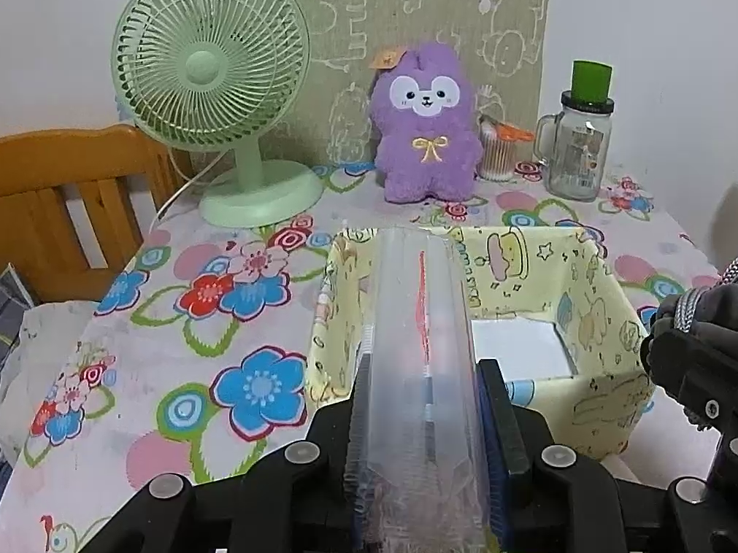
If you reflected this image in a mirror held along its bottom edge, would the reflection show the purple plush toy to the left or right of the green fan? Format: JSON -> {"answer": "right"}
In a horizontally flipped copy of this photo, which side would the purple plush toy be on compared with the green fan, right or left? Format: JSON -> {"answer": "left"}
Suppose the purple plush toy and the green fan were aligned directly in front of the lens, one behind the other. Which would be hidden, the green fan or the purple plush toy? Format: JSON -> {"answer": "the purple plush toy"}
